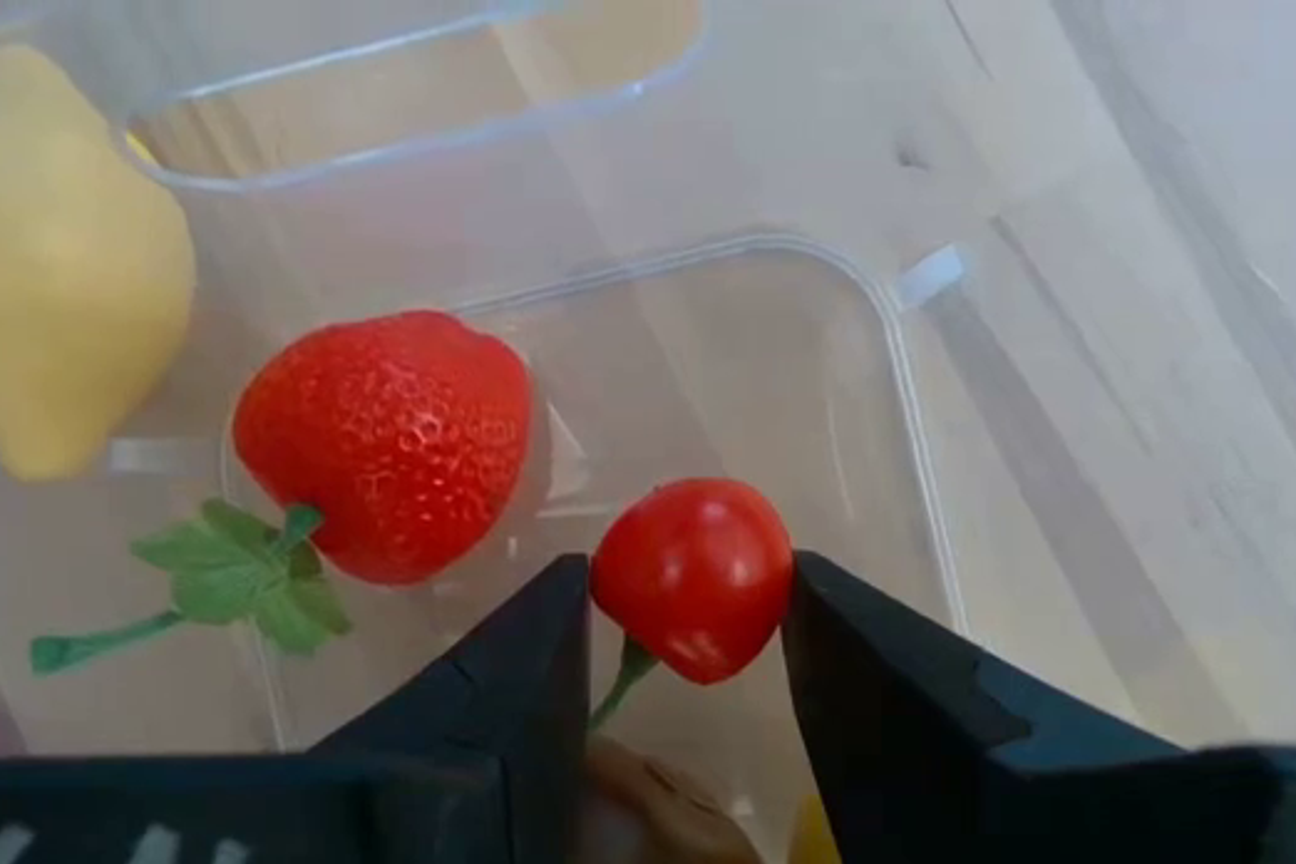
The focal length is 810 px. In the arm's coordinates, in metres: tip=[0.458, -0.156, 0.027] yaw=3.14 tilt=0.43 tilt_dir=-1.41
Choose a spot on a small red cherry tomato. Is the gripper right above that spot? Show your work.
Small red cherry tomato: at (691, 577)
Spot straight below the gripper: (696, 584)
Gap right in the picture ≈ -0.001 m
Gap up in the picture ≈ 0.003 m
Picture right, in the arm's axes = (cos(yaw), sin(yaw)) = (cos(3.14), sin(3.14)) = (-1.000, 0.002)
Picture up, in the arm's axes = (-sin(yaw), cos(yaw)) = (-0.002, -1.000)
Move = gap right × picture right + gap up × picture up = -0.001 × (-1.000, 0.002) + 0.003 × (-0.002, -1.000) = (0.001, -0.003) m
Goal = tip + move = (0.458, -0.156) + (0.001, -0.003) = (0.459, -0.159) m
Distance to move = √(0.001² + (-0.003)²) = 0.003 m
Lined up (within 0.02 m)? 0.003 < 0.02, so yes
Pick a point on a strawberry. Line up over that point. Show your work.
Strawberry: at (383, 443)
Spot straight below the gripper: (696, 584)
Gap right in the picture ≈ -0.044 m
Gap up in the picture ≈ 0.019 m
Picture right, in the arm's axes = (cos(yaw), sin(yaw)) = (cos(3.14), sin(3.14)) = (-1.000, 0.002)
Picture up, in the arm's axes = (-sin(yaw), cos(yaw)) = (-0.002, -1.000)
Move = gap right × picture right + gap up × picture up = -0.044 × (-1.000, 0.002) + 0.019 × (-0.002, -1.000) = (0.044, -0.019) m
Goal = tip + move = (0.458, -0.156) + (0.044, -0.019) = (0.502, -0.175) m
Distance to move = √(0.044² + (-0.019)²) = 0.048 m
Already lined up (within 0.02 m)? 0.048 ≥ 0.02, so no
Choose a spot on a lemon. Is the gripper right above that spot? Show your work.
Lemon: at (16, 259)
Spot straight below the gripper: (696, 584)
Gap right in the picture ≈ -0.091 m
Gap up in the picture ≈ 0.043 m
Picture right, in the arm's axes = (cos(yaw), sin(yaw)) = (cos(3.14), sin(3.14)) = (-1.000, 0.002)
Picture up, in the arm's axes = (-sin(yaw), cos(yaw)) = (-0.002, -1.000)
Move = gap right × picture right + gap up × picture up = -0.091 × (-1.000, 0.002) + 0.043 × (-0.002, -1.000) = (0.091, -0.043) m
Goal = tip + move = (0.458, -0.156) + (0.091, -0.043) = (0.549, -0.199) m
Distance to move = √(0.091² + (-0.043)²) = 0.101 m
Lined up (within 0.02 m)? 0.101 ≥ 0.02, so no
